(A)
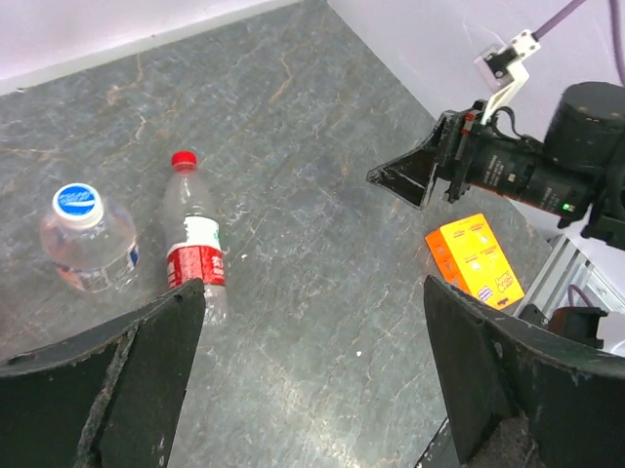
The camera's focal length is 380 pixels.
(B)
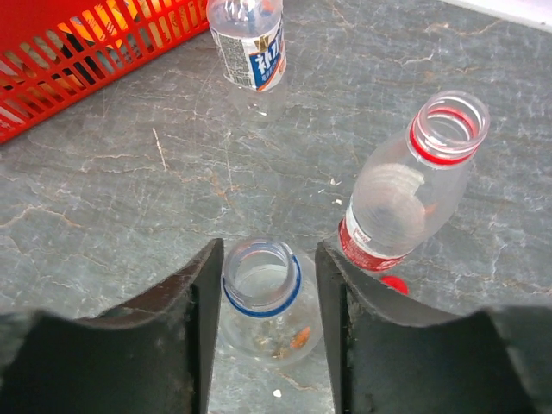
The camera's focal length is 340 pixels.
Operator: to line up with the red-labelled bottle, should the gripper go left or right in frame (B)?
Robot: right
